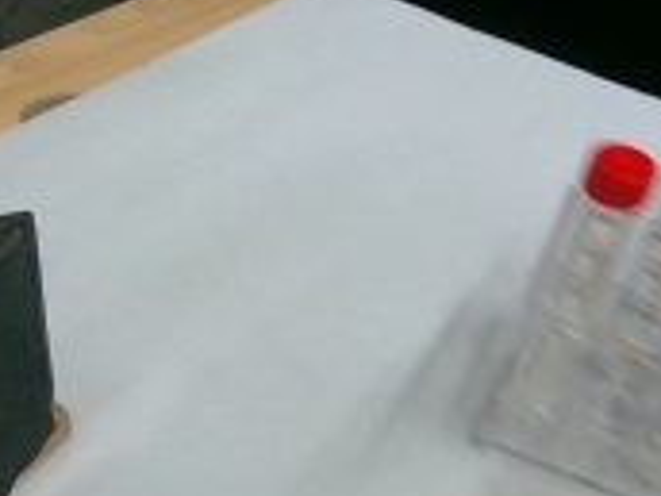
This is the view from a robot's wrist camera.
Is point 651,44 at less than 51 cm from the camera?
Nope.

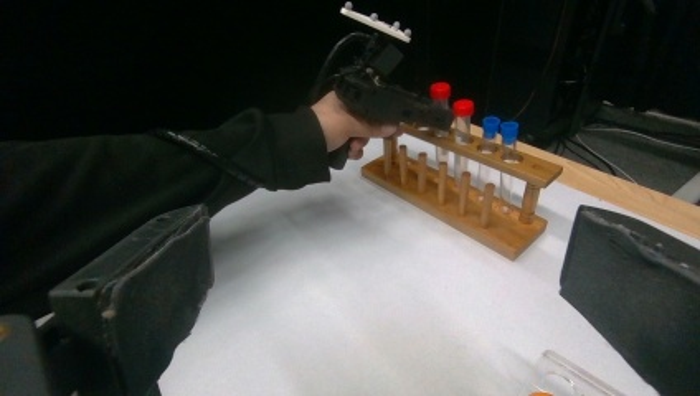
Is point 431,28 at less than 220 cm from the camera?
Yep.

